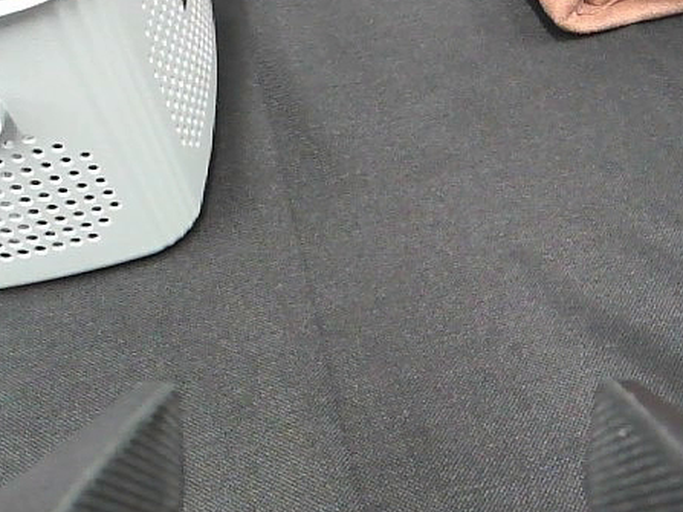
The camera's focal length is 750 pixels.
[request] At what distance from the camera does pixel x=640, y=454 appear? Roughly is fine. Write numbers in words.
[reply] ninety-nine millimetres
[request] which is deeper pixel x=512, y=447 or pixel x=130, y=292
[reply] pixel x=130, y=292
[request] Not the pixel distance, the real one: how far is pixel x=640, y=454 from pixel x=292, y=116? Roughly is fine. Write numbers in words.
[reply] four hundred fifty-three millimetres
